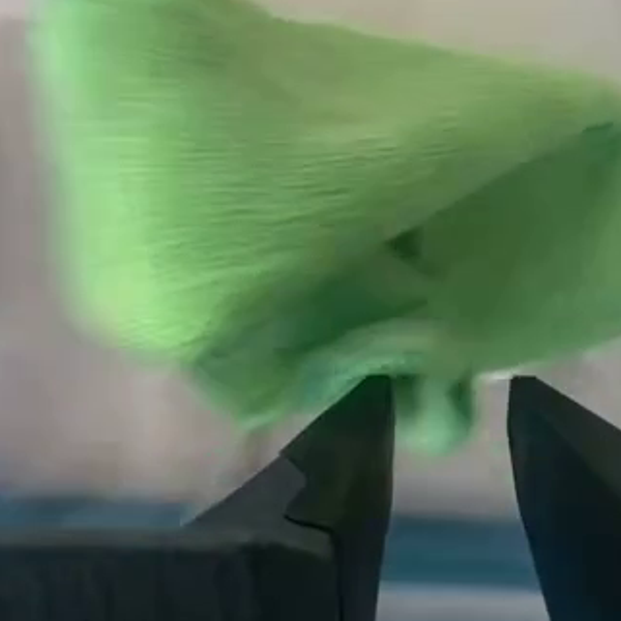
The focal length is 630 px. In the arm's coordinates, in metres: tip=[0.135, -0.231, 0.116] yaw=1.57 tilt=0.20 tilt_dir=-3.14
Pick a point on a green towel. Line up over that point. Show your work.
Green towel: pixel (339, 236)
Spot straight below the gripper: (428, 297)
Offset right in the image ≈ -0.022 m
Offset up in the image ≈ 0.029 m
Image right, in the arm's axes = (cos(yaw), sin(yaw)) = (cos(1.57), sin(1.57)) = (0.001, 1.000)
Image up, in the arm's axes = (-sin(yaw), cos(yaw)) = (-1.000, 0.001)
Move = offset right × image right + offset up × image up = -0.022 × (0.001, 1.000) + 0.029 × (-1.000, 0.001) = (-0.029, -0.022) m
Goal = tip + move = (0.135, -0.231) + (-0.029, -0.022) = (0.106, -0.253) m
Distance to move = √((-0.029)² + (-0.022)²) = 0.036 m
Lined up before moving (within 0.02 m)? 0.036 ≥ 0.02, so no
